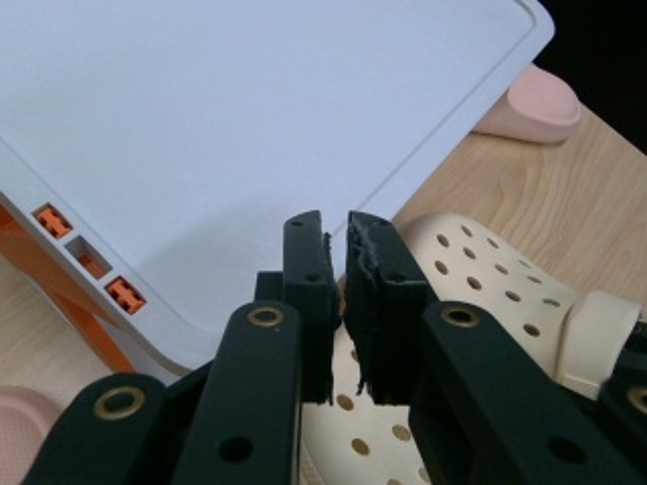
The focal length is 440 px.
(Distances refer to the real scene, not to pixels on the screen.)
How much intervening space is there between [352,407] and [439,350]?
0.544 ft

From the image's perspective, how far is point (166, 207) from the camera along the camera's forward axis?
11.8 centimetres

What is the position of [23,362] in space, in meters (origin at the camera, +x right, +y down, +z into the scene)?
(-0.168, 0.067, 0.232)

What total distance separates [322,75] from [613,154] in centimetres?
46.1

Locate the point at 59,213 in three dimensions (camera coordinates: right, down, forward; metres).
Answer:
(-0.066, -0.007, 0.105)

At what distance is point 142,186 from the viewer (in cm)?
11.8

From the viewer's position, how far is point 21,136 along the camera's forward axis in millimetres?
112

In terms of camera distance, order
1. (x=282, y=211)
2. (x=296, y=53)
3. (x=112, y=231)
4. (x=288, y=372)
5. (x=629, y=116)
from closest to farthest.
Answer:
(x=288, y=372) → (x=112, y=231) → (x=282, y=211) → (x=296, y=53) → (x=629, y=116)

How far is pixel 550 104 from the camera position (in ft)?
1.46

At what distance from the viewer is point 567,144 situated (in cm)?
47.9

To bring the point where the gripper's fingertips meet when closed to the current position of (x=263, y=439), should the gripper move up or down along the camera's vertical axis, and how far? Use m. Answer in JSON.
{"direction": "down", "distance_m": 0.020}

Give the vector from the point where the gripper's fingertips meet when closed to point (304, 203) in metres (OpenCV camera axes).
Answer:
(-0.008, -0.014, 0.022)

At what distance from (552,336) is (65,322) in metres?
0.28

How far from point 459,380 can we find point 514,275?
0.24 metres

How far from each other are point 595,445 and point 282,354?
0.129 ft

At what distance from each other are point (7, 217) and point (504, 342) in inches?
6.64

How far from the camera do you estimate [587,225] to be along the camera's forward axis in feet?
1.41

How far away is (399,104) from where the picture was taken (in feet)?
0.54

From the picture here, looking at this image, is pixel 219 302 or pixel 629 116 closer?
pixel 219 302

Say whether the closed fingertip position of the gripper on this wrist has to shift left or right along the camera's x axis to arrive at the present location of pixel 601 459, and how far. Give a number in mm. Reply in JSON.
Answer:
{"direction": "right", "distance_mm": 28}

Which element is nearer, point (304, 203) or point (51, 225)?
point (51, 225)

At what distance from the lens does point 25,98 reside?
117mm

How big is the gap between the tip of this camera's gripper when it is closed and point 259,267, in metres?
0.02

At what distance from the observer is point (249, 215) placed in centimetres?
12.5

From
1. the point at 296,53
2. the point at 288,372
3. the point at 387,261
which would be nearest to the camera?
the point at 288,372

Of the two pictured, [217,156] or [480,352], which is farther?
[217,156]

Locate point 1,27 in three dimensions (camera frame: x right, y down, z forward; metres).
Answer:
(-0.097, -0.065, 0.124)
